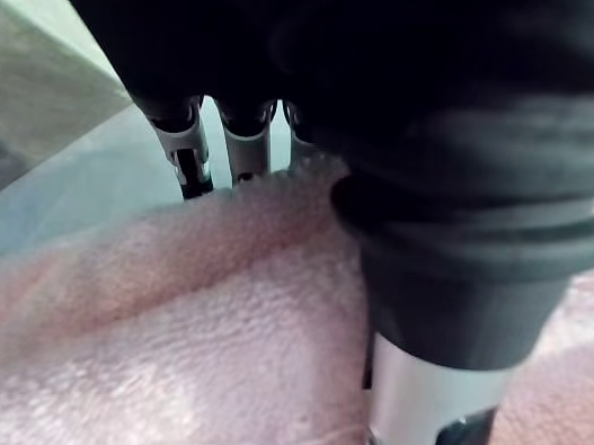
distance camera point (326, 348)
Tell me briefly.
Approximately 93 mm.
For this image, is point (198, 437) less than 200 mm away from the camera? Yes or no?
Yes.
Kindly provide the distance between point (371, 282) and point (577, 381). Tell me briefly.
Just about 60 mm.
Find the depth of point (588, 339). Tell me briefly.
Somewhere near 88 mm.
Tell me how far into the scene point (577, 381) sits, measured from the camera. Tell me briefly.
The camera is 82 mm from point (577, 381).
What's the distance from my viewpoint to point (400, 242)? Tell me briefly.
Close to 63 mm.
